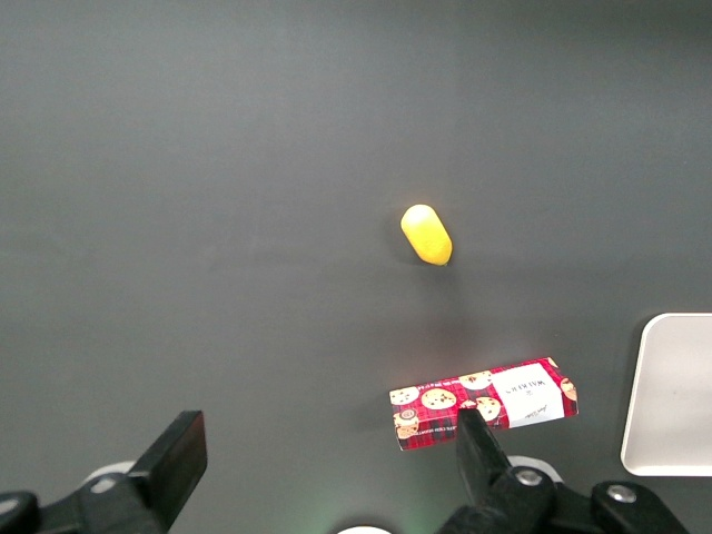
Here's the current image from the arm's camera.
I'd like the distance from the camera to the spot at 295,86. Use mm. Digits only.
537
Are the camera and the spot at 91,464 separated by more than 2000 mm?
No.
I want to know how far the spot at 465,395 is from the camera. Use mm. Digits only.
581
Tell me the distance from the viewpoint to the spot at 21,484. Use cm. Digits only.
68.9
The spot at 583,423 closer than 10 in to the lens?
No.
